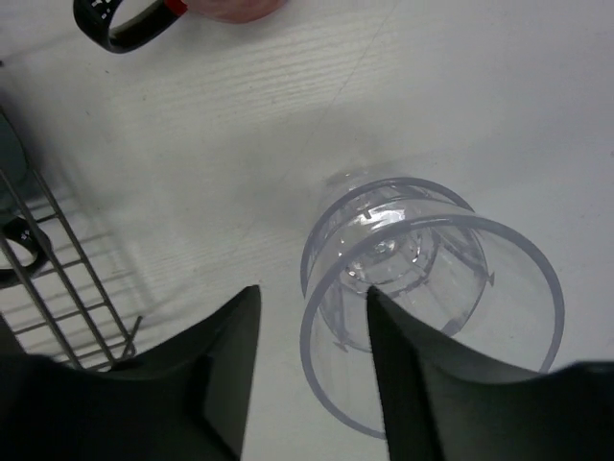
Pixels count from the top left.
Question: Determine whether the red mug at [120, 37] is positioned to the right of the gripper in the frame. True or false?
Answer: False.

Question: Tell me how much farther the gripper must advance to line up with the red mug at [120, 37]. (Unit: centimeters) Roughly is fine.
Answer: 9

